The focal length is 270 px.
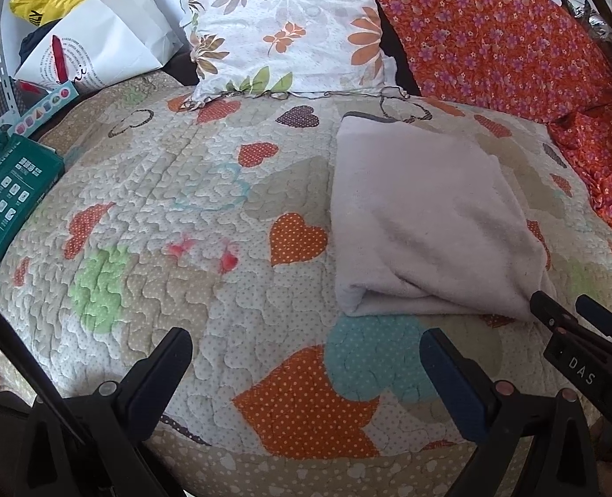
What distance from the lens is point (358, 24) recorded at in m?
0.37

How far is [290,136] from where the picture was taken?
1.226 feet

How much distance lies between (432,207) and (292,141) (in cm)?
23.3

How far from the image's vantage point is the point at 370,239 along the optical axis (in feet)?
0.60

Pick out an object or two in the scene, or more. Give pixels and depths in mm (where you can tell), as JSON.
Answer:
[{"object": "heart-patterned quilt", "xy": [169, 202], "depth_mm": 284}, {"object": "white paper bag", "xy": [104, 40]}, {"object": "teal box", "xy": [1, 193]}, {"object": "floral pillow", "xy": [283, 23], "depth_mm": 382}, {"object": "pale pink garment", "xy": [423, 219], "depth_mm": 197}]

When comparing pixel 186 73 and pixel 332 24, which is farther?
pixel 186 73

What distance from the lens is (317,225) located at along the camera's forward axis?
25.5 cm

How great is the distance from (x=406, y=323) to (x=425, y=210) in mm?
92

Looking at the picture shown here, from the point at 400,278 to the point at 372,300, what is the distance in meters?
0.03

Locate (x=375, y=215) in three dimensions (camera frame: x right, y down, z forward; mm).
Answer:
(50, -24, 191)

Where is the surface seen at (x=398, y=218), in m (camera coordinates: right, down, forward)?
(0.068, -0.022, 0.190)

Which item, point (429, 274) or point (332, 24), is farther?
point (332, 24)

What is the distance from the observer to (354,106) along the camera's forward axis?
428 mm

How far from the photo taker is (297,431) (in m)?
0.15

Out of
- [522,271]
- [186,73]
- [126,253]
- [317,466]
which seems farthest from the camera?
[186,73]

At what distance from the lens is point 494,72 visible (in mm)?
416

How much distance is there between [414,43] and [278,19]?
0.30 metres

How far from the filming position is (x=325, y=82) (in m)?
0.44
